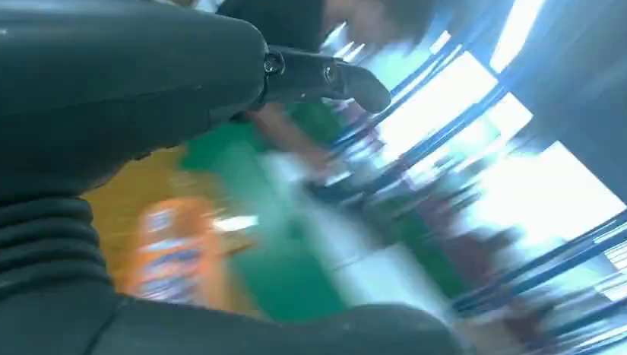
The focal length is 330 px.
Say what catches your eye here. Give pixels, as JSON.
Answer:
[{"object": "orange bottle", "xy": [172, 252]}]

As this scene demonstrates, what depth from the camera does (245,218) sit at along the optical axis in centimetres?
54.9

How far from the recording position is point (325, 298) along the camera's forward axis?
1.926 feet

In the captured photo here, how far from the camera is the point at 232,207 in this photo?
1.771ft

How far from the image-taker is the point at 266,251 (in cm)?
53.6

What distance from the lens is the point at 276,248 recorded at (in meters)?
0.56

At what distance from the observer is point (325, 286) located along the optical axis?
2.013 ft
